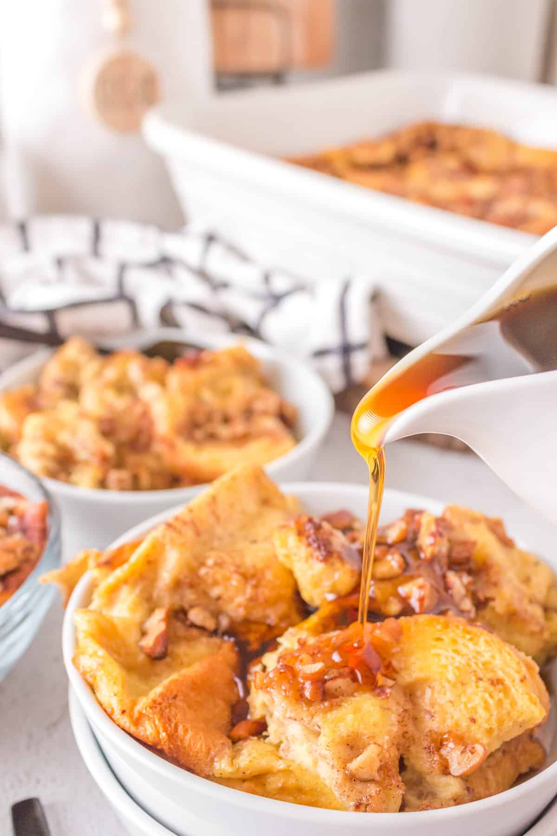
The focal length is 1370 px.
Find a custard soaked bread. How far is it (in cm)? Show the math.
Position in the image: (403, 710)
Edges: (249, 701), (545, 718)
Apparent size = sqrt((545 - 249)^2 + (718 - 701)^2) = 296 px
Actual size: about 8.1 cm
Distance from the camera = focal length * actual size / apparent size = 1370 * 8.1 / 296 = 37.5 cm
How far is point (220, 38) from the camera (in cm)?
91.8
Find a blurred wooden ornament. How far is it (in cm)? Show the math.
Position in the image: (120, 88)
Edges: (114, 48), (126, 132)
Apparent size = sqrt((126 - 114)^2 + (132 - 48)^2) = 85 px
Actual size: about 4.8 cm
Distance from the camera = focal length * actual size / apparent size = 1370 * 4.8 / 85 = 77.4 cm
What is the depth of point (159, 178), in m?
0.84
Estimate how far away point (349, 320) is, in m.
0.62
